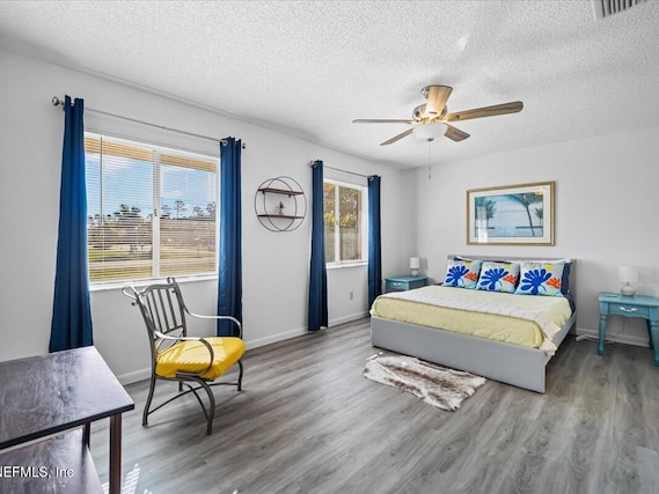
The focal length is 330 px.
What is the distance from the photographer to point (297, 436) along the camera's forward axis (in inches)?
84.6

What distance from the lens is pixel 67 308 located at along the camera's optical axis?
7.93 ft

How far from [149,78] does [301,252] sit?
2.52 metres

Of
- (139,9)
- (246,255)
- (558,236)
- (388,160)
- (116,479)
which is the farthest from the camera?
(388,160)

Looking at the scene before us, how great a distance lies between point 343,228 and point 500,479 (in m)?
3.89

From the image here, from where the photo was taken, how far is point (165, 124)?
3085mm

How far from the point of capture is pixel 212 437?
2.11 metres

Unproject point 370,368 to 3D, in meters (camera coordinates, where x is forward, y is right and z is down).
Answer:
(3.29, 0.39, 1.20)

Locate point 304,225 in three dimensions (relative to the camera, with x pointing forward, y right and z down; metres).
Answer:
(4.43, -0.35, -0.30)

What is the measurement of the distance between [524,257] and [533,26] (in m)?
3.63

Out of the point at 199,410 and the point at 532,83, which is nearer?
the point at 199,410

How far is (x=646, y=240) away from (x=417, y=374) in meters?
3.40

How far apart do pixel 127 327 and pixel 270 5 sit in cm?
273

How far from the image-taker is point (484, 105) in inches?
132

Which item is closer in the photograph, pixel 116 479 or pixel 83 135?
pixel 116 479

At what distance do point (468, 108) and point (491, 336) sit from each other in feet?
7.37

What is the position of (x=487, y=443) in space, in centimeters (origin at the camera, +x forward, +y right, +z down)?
(212, 99, 124)

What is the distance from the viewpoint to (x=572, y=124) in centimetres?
394

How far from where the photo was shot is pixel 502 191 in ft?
16.9

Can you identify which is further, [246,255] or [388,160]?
[388,160]

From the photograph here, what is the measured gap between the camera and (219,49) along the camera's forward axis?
2328 mm

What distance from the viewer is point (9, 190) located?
2.29m

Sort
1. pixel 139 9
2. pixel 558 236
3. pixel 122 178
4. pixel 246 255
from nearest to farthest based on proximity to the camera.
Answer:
pixel 139 9 → pixel 122 178 → pixel 246 255 → pixel 558 236
